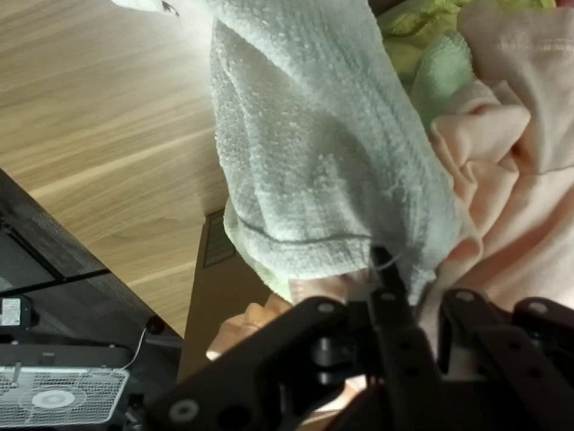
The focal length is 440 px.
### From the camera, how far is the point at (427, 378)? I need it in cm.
~8.5cm

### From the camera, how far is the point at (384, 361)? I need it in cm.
~9.1cm

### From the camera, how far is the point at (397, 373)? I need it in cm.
~8.6cm

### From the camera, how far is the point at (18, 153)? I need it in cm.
~45.4cm

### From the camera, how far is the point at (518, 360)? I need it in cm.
~8.9cm

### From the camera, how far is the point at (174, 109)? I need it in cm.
~42.4cm

